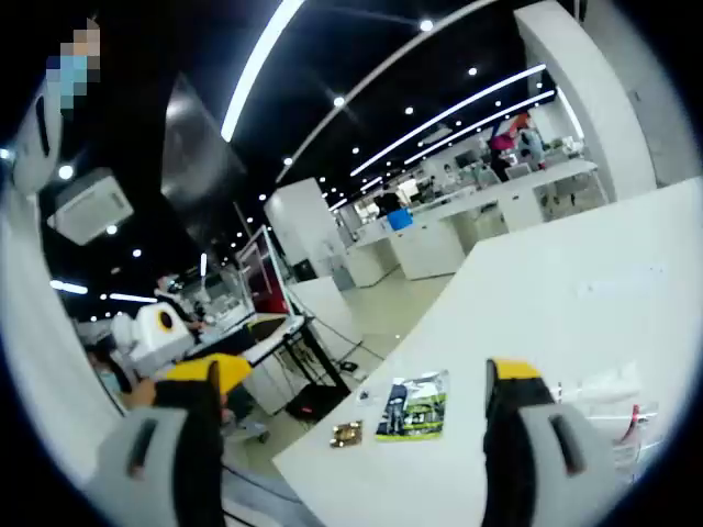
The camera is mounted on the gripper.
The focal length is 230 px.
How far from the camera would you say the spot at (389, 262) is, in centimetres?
About 397.2 cm.
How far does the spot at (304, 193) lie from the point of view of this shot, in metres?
About 4.530 m.
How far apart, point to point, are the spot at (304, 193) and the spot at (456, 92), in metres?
About 3.616 m.
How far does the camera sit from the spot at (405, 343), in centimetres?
About 53.9 cm.
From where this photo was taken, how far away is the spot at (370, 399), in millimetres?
About 389 mm.
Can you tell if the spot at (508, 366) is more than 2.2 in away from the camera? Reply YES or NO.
YES.
